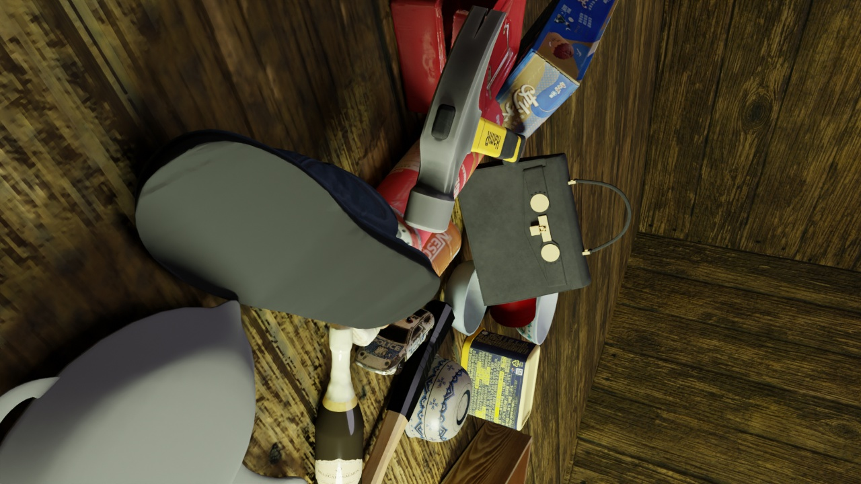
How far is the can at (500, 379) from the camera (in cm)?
97.1
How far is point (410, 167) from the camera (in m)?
0.595
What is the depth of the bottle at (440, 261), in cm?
62.3
